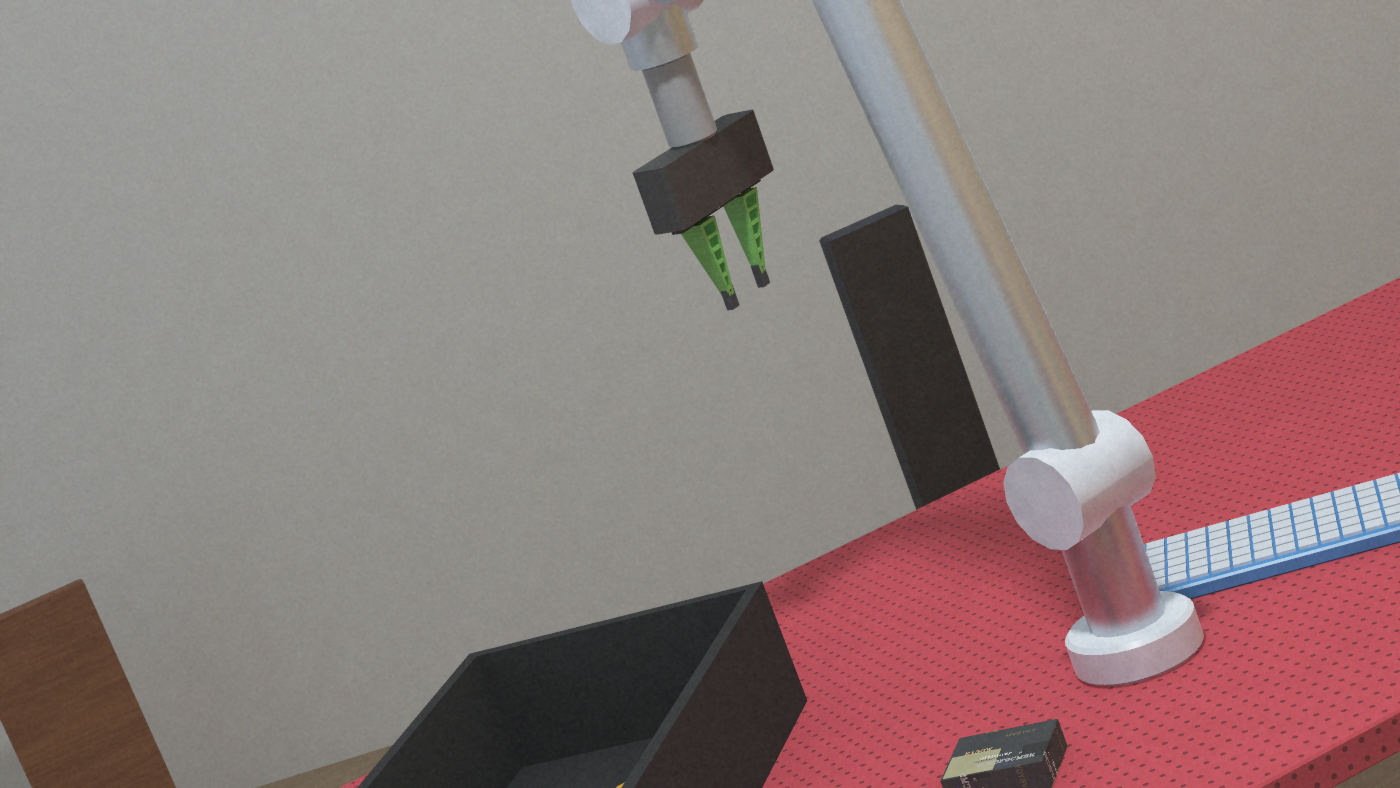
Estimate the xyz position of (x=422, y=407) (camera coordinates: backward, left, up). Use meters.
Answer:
(-4.454, 0.504, -0.025)

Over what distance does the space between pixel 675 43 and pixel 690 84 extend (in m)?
0.04

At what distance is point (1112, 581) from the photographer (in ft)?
6.48

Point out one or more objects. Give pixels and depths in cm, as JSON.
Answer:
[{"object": "keyboard", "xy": [1279, 539], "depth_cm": 211.3}]

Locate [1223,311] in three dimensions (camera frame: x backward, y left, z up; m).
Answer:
(-4.264, -0.911, 0.144)

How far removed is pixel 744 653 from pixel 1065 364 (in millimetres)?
376

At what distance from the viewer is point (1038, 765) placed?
1843 mm

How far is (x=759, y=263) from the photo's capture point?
2.23m

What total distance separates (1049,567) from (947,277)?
449 millimetres

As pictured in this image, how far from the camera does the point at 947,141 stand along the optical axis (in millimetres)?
1931

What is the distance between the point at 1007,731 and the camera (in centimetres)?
191.4

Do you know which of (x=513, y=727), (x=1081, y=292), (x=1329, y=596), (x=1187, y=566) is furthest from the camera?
(x=1081, y=292)

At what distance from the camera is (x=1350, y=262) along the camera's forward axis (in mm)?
4219

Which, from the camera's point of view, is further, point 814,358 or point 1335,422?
point 814,358

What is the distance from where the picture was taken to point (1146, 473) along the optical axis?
6.487 ft

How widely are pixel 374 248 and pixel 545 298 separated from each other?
1.046ft

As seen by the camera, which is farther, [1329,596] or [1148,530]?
[1148,530]

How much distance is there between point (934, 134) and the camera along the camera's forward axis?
192.6 centimetres
